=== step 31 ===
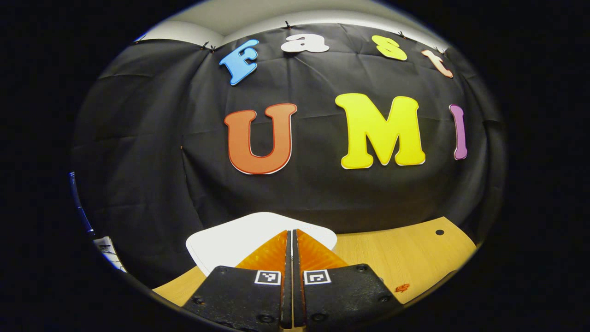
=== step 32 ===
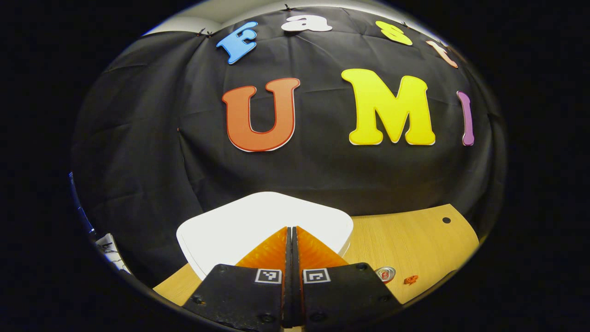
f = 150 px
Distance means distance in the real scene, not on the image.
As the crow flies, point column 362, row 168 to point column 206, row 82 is 75.7cm.
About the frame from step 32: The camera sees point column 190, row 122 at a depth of 48.8cm.
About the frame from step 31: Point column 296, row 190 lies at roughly 53.2cm from the camera.
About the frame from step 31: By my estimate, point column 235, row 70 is 54.0cm from the camera.
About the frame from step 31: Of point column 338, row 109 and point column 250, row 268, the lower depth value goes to point column 250, row 268.
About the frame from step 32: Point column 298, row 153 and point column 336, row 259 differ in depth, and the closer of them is point column 336, row 259.
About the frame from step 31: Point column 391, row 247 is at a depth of 40.9cm.
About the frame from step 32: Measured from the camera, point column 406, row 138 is 38.8cm away.
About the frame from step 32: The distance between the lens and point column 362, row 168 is 45.6cm.
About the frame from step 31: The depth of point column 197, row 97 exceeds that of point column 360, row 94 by 9.2cm.
